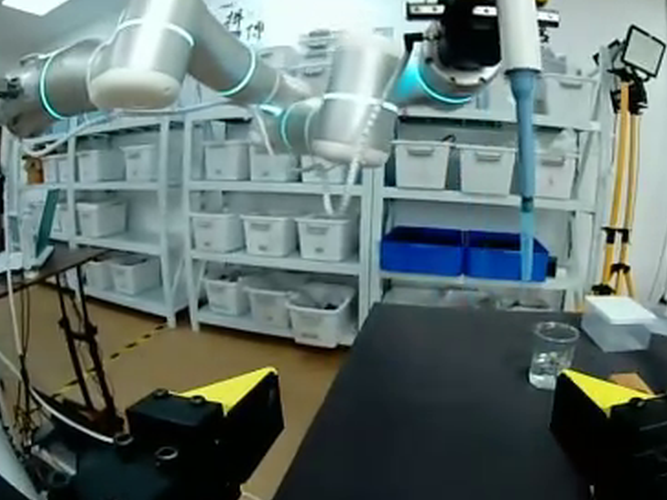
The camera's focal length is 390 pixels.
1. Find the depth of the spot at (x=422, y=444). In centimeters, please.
The spot at (x=422, y=444) sits about 37.9 cm away.
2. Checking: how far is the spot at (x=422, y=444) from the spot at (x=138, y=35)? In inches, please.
Roughly 23.4 in in a straight line.
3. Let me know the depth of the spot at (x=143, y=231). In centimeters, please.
The depth is 299.4 cm.
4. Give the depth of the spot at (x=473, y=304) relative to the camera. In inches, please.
Depth: 84.8 in.
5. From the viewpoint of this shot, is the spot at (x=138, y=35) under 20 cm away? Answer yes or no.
No
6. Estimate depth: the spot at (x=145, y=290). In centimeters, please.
I'd estimate 275.7 cm.
